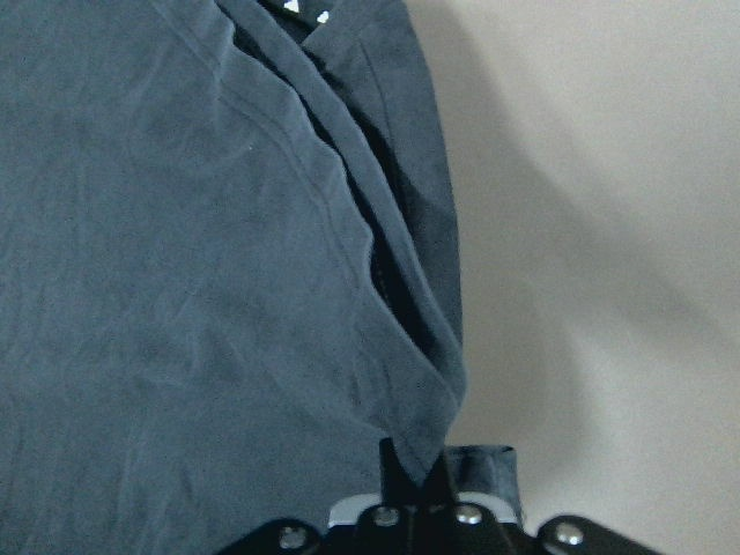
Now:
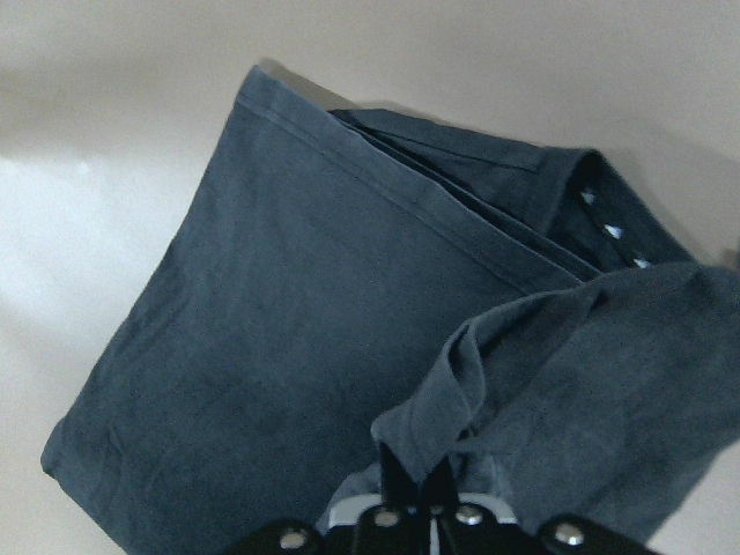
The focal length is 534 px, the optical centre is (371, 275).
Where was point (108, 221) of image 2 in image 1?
out of view
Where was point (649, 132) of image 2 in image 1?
out of view
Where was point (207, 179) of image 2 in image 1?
out of view
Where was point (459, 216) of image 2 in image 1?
out of view
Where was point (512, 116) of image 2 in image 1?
out of view
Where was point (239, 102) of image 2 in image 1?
out of view
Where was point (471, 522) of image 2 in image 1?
on the gripper
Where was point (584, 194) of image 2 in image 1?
out of view
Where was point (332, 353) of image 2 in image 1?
out of view
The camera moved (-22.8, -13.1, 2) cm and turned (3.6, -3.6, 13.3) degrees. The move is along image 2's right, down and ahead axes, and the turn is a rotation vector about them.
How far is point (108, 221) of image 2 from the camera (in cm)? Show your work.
Match in image 1: out of view, so can't triangulate
Depth ≈ 37.4 cm
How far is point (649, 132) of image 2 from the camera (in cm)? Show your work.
Match in image 1: out of view, so can't triangulate
Depth ≈ 24.0 cm
